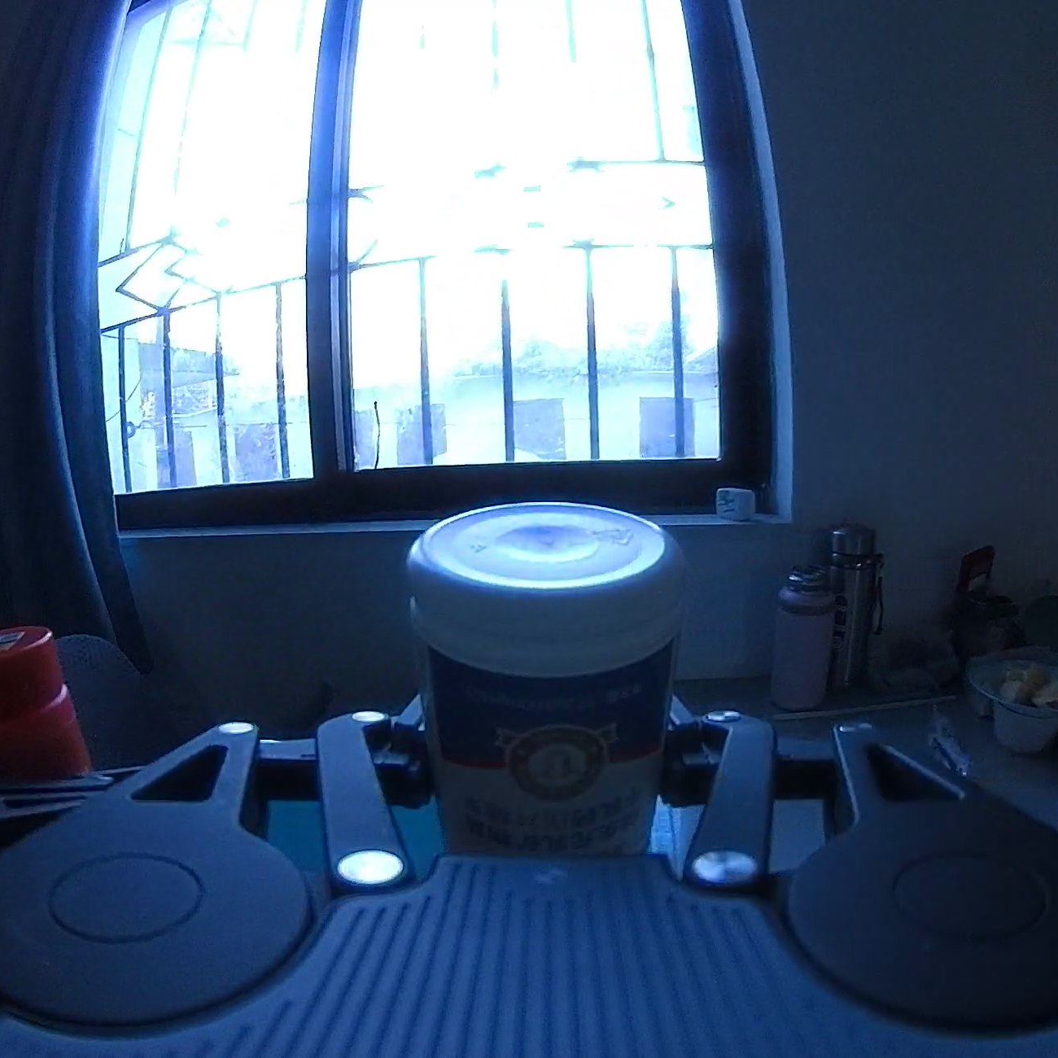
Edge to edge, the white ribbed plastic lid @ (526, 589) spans 1.6 in.
